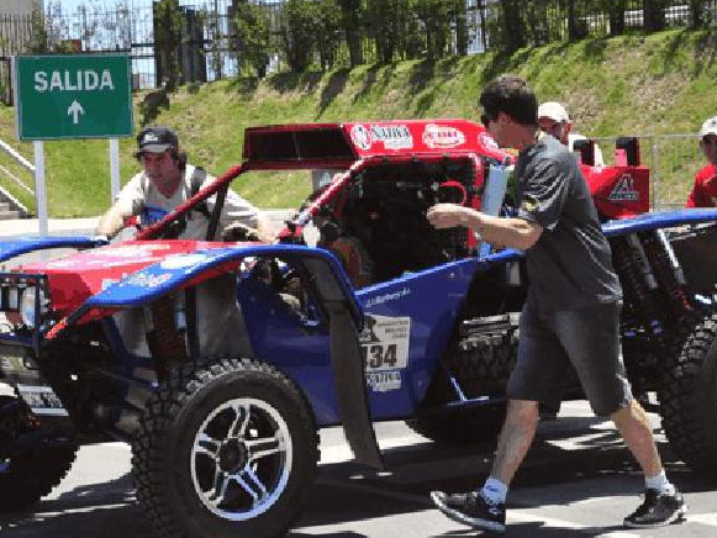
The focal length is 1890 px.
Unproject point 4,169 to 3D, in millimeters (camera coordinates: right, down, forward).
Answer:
(-7855, -2203, 41918)

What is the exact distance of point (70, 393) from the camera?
781 cm

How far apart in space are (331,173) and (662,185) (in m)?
22.3

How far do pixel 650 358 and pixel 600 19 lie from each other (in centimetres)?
3163

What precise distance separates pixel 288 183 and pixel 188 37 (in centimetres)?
1090

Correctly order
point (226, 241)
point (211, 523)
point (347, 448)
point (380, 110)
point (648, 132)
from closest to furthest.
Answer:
point (211, 523)
point (226, 241)
point (347, 448)
point (648, 132)
point (380, 110)

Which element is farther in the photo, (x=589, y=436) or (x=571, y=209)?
(x=589, y=436)

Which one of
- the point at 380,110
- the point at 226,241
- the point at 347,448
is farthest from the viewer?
the point at 380,110

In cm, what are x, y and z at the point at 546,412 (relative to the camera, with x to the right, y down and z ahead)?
(87, 67, 880)

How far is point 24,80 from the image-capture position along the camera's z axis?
16.2 metres

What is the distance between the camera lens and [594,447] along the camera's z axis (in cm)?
993

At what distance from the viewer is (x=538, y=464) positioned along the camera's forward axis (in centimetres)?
945

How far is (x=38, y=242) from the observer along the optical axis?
905 centimetres

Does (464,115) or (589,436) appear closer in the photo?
(589,436)

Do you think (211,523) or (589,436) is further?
(589,436)

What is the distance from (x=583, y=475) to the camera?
29.9 ft

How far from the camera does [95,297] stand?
7.41 m

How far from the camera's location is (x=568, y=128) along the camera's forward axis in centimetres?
1082

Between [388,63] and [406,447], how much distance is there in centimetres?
3482

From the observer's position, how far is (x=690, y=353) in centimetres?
847

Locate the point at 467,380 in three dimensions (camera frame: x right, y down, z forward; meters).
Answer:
(0.49, 0.51, 8.57)

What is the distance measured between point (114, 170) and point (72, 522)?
770 centimetres

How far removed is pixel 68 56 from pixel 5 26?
3336 cm
